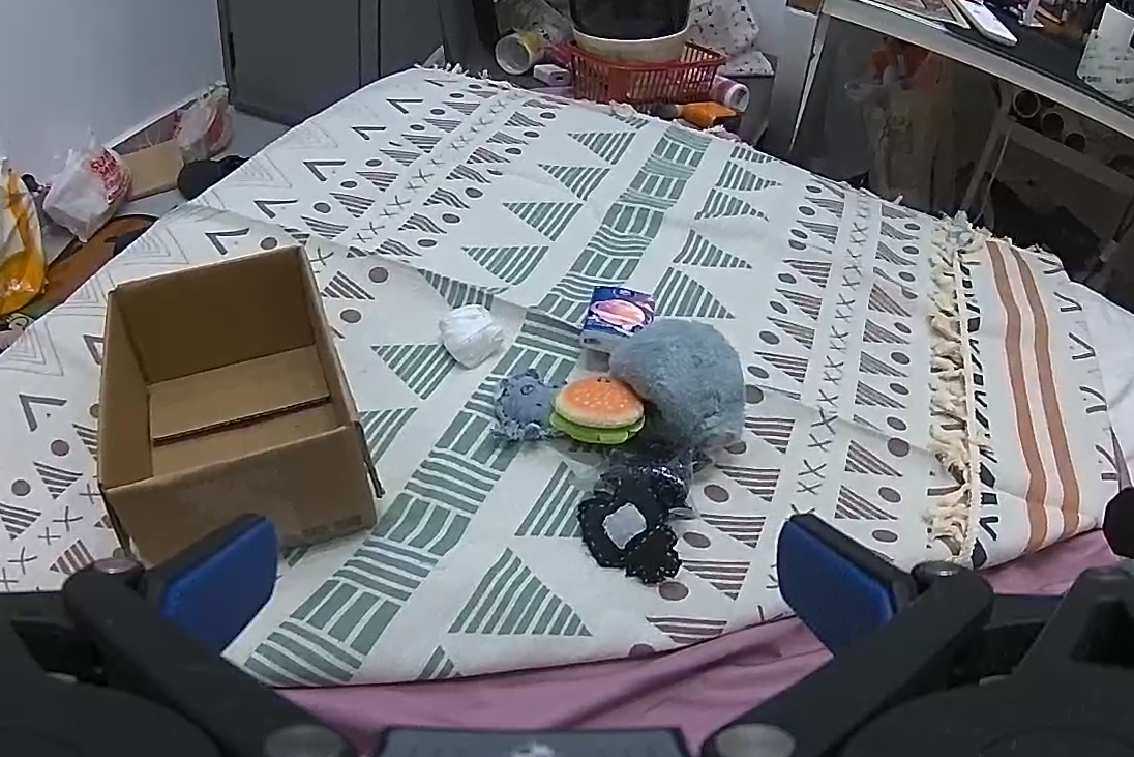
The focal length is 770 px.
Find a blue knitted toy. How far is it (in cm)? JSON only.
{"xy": [524, 408], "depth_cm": 52.6}
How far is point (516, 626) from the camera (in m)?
0.405
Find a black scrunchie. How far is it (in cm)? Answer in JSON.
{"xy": [629, 527], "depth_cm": 43.4}
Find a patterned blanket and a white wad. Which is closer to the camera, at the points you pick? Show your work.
Patterned blanket: pixel (643, 206), depth ~ 75.4 cm
White wad: pixel (472, 336), depth ~ 57.0 cm
Comparison: 57.0 < 75.4
Closer: white wad
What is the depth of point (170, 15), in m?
1.547
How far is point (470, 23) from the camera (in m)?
1.043
